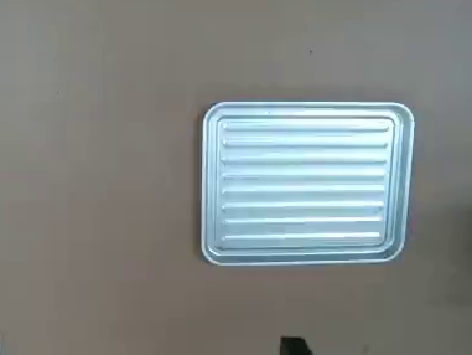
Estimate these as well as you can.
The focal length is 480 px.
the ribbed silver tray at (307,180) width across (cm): 25.8
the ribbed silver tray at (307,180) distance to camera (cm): 59.0
